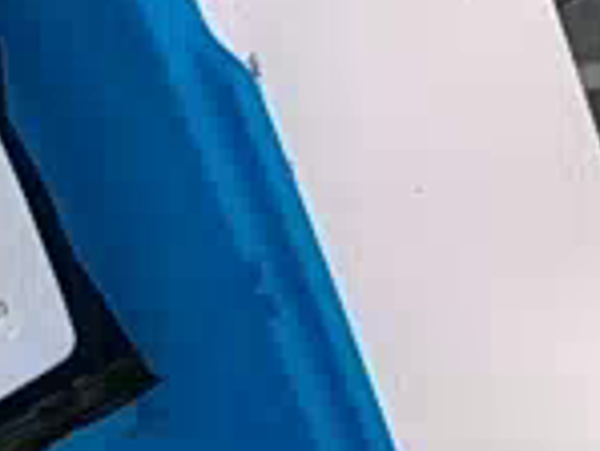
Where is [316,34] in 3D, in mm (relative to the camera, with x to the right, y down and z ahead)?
(5, -62, 282)

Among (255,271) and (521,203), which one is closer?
(255,271)

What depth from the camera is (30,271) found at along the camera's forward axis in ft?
0.70

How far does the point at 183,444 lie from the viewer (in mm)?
238

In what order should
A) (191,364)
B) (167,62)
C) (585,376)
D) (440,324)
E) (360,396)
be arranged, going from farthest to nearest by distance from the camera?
(585,376) → (440,324) → (191,364) → (360,396) → (167,62)

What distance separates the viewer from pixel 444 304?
32.0 centimetres

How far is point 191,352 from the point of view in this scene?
221 millimetres

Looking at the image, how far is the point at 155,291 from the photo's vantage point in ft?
0.72

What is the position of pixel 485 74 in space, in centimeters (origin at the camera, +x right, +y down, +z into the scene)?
(6.7, -5.6, 32.6)

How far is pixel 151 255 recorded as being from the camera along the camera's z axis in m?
0.21

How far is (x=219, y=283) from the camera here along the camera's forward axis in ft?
0.66

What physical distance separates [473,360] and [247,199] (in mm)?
167

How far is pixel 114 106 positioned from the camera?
195 mm

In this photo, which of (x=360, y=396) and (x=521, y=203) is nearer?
(x=360, y=396)

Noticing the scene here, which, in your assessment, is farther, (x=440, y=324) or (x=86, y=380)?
(x=440, y=324)

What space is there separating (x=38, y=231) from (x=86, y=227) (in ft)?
0.04

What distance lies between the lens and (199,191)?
0.19 meters

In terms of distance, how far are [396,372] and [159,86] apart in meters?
0.16

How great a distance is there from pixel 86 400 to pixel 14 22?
98 mm

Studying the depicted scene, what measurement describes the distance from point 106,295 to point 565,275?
0.641 feet

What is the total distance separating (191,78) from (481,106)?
0.561 feet

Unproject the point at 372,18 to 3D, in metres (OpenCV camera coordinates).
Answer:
(0.024, -0.070, 0.295)

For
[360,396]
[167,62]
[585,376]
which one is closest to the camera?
[167,62]
